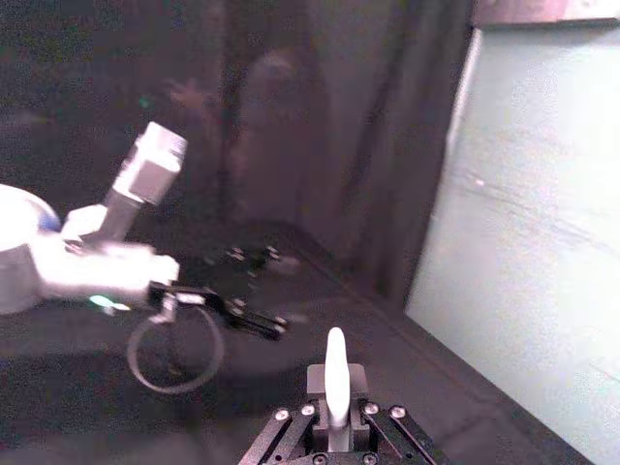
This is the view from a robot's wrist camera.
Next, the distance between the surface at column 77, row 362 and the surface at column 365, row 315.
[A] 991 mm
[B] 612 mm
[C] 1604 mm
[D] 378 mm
[D] 378 mm

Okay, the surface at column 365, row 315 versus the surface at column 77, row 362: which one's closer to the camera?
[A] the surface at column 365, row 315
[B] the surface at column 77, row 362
[B] the surface at column 77, row 362

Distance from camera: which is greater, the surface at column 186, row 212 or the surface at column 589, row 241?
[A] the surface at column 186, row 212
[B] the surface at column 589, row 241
[A] the surface at column 186, row 212

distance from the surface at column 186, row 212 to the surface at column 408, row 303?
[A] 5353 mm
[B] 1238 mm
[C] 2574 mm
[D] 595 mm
[D] 595 mm

